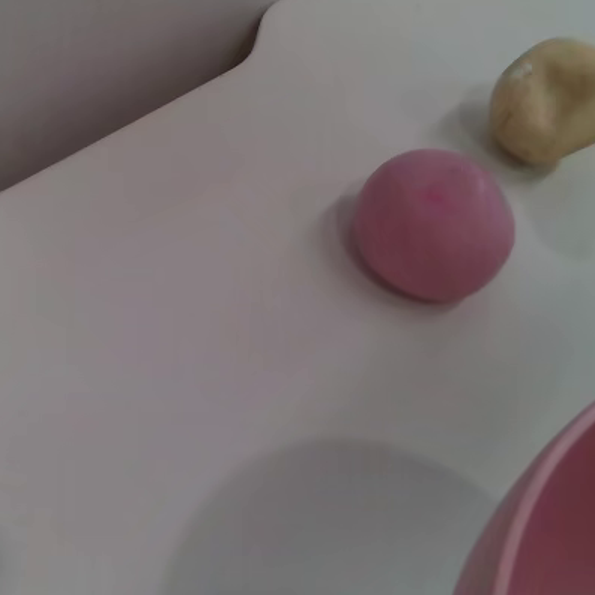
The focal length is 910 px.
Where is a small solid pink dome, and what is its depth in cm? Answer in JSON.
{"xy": [434, 220], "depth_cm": 35.8}
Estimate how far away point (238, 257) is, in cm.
37.5
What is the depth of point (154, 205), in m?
0.38
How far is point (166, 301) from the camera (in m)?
0.35
